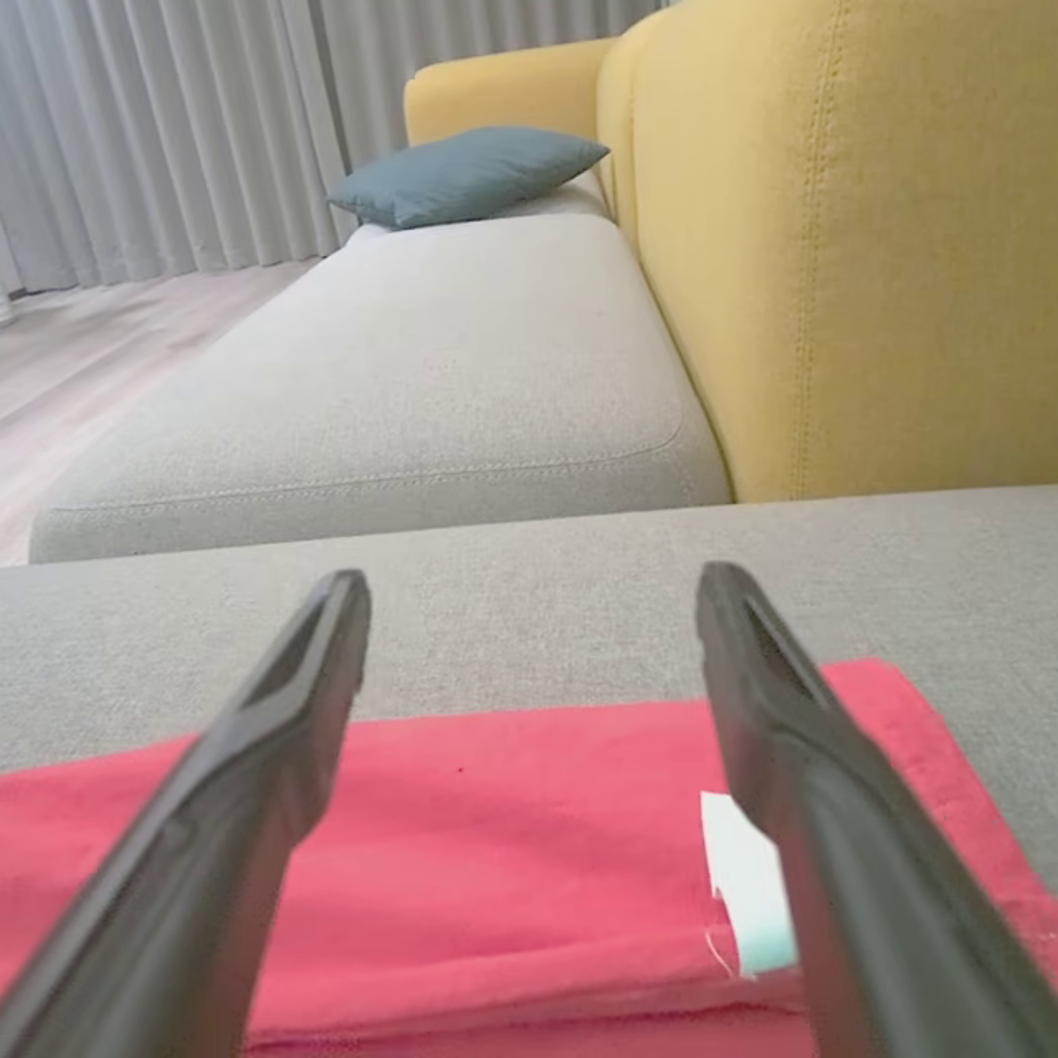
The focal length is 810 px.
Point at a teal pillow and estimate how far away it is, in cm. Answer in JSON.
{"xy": [480, 171], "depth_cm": 160.4}
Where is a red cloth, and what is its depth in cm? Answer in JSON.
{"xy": [501, 919], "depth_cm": 19.3}
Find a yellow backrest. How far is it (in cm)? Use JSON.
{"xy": [972, 113], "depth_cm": 41.6}
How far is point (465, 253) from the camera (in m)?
1.205
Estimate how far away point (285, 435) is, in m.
0.642
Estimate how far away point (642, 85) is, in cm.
121.0
